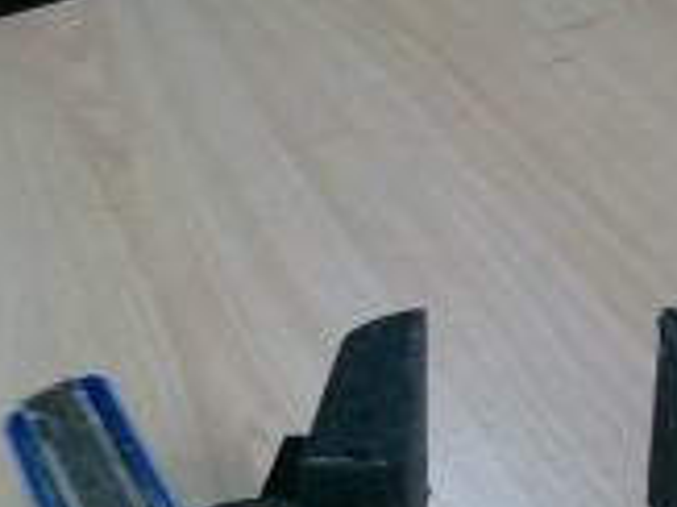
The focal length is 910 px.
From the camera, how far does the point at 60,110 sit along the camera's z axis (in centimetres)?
38.5

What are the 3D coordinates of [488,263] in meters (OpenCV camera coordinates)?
(0.048, 0.003, 0.285)

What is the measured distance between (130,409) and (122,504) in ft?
0.229

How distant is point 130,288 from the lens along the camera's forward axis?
0.990 ft

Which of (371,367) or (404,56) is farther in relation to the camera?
(404,56)

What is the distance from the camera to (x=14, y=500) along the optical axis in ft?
0.812

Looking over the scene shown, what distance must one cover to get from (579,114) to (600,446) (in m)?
0.149

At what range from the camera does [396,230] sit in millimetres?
303

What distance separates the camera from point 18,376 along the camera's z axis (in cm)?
28.1

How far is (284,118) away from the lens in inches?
14.15

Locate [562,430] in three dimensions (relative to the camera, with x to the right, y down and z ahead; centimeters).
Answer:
(6.0, 4.7, 23.4)

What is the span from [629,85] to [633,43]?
3.0cm

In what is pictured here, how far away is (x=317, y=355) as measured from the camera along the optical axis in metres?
0.268

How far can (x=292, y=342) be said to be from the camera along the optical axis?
10.77 inches

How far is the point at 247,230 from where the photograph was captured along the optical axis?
31.4 cm

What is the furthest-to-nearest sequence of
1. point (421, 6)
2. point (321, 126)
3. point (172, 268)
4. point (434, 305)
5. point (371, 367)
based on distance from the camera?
1. point (421, 6)
2. point (321, 126)
3. point (172, 268)
4. point (434, 305)
5. point (371, 367)

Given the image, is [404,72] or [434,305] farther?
[404,72]

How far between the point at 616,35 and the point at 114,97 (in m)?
0.206

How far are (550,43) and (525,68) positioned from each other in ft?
0.068

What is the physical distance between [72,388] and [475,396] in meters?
0.104

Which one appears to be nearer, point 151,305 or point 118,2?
point 151,305

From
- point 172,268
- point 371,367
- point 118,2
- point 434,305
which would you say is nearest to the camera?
point 371,367

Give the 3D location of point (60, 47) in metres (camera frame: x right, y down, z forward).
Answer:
(-0.118, -0.088, 0.420)
